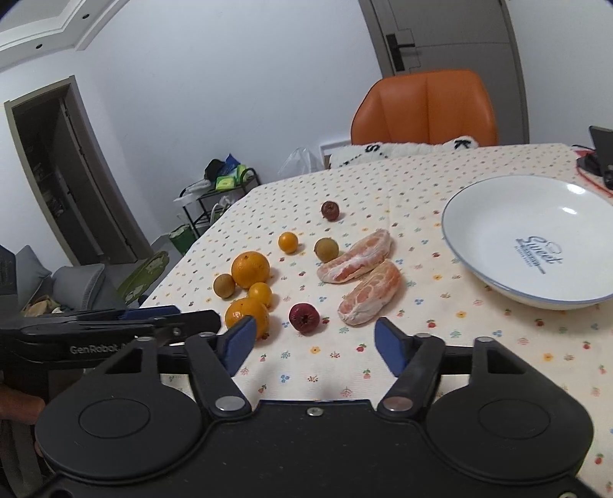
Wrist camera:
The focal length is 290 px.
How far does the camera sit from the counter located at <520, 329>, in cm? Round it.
16 centimetres.
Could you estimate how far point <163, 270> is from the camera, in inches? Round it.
84 inches.
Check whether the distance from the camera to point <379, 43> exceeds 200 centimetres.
No.
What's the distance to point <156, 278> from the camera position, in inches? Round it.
81 inches.
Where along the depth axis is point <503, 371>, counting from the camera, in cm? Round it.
7 centimetres.
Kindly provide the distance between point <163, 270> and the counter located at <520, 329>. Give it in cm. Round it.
244 centimetres.
